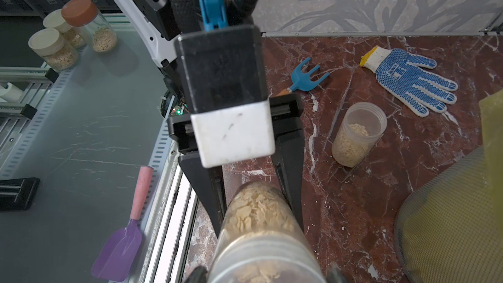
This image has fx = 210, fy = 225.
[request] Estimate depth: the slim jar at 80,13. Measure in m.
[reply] It's about 0.555 metres away.
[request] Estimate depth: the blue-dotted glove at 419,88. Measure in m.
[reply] It's about 0.497 metres away.
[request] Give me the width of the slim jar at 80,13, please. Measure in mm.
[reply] The slim jar at 80,13: about 81 millimetres.
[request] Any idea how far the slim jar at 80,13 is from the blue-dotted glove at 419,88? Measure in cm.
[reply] The distance is about 86.8 centimetres.
